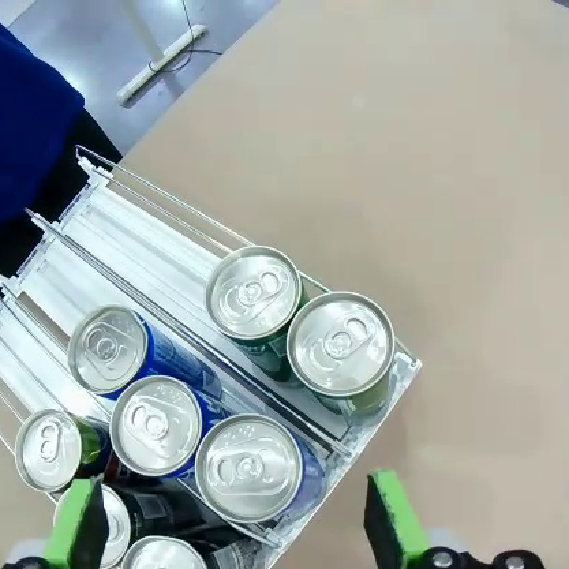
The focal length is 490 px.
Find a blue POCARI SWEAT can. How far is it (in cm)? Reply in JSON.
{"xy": [257, 471], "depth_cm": 22.4}
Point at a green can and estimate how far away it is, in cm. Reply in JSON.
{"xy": [63, 446], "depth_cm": 27.7}
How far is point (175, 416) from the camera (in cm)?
24.5
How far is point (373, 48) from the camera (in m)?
0.46
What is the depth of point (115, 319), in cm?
27.4
